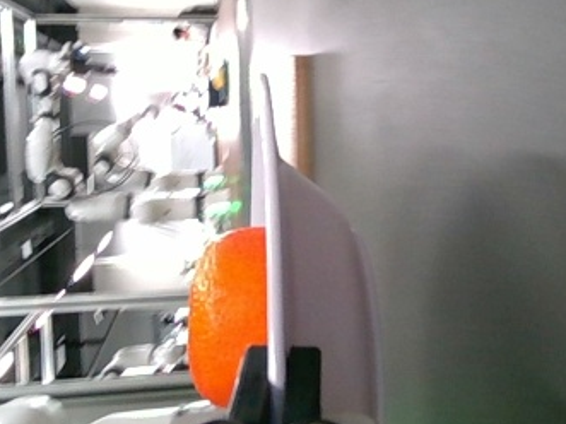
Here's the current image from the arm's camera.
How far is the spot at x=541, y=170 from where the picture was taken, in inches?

About 8 inches.

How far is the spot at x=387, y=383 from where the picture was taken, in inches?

About 16 inches.

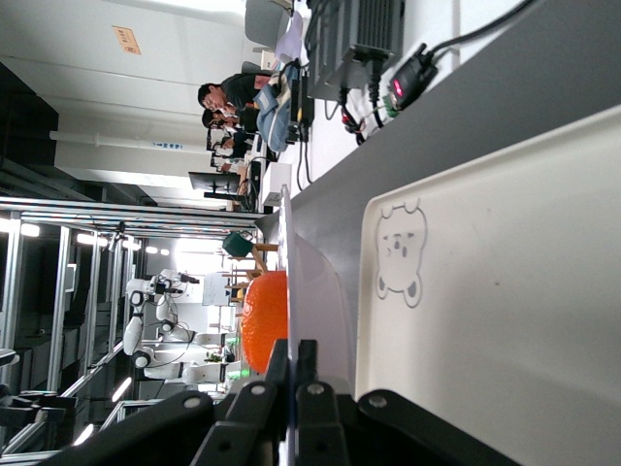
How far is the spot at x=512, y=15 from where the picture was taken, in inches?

About 10 inches.

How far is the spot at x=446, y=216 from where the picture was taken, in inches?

About 12 inches.

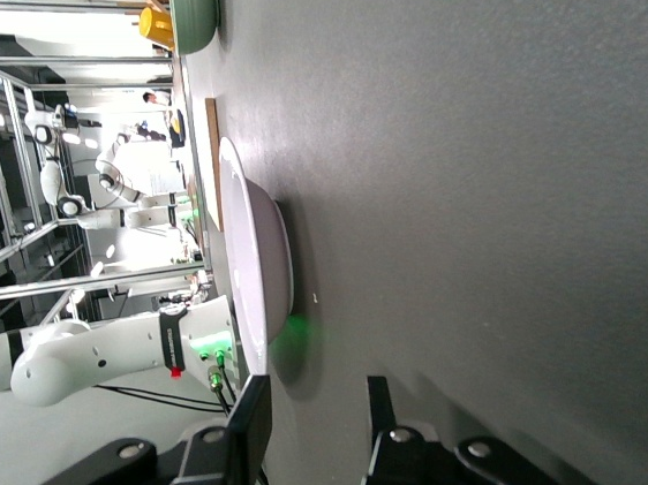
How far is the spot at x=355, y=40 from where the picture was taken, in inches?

About 7 inches.

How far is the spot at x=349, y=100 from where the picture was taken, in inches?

About 8 inches.

